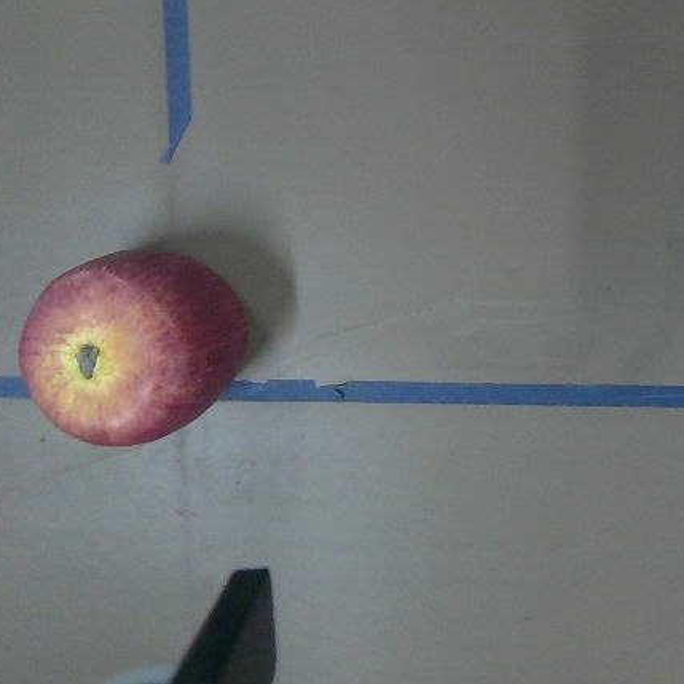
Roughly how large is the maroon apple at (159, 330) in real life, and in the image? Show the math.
Actual size ≈ 8.2 cm
Edge pixels: (33, 395), (235, 293)
Apparent size = √((235 - 33)² + (395 - 293)²) = 226 px
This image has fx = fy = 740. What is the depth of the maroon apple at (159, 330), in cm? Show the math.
Depth = focal length × actual size / apparent size = 740 × 8.2 / 226 = 26.8 cm
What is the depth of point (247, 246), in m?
0.317
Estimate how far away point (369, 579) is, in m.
0.343
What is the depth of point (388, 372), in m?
0.325
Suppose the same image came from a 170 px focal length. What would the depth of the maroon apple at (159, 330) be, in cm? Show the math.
Depth = focal length × actual size / apparent size = 170 × 8.2 / 226 = 6.2 cm
